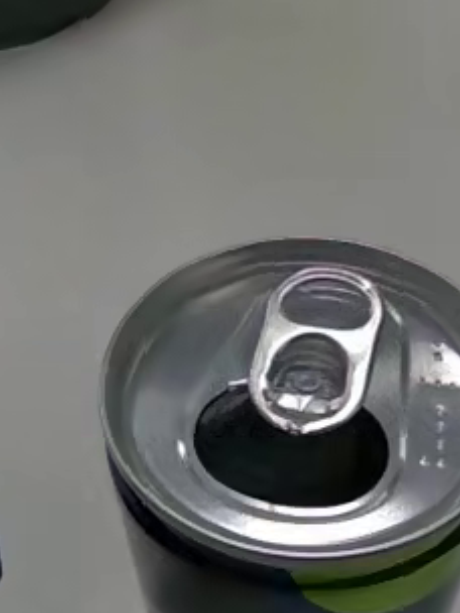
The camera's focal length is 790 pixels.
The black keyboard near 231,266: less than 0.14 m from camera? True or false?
I don't see the black keyboard anywhere in the frame.
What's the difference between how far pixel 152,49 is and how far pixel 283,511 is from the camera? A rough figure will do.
Around 0.30 m.
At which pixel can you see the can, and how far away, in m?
309,531, 0.09 m
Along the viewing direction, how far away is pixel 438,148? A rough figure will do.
Around 0.32 m.
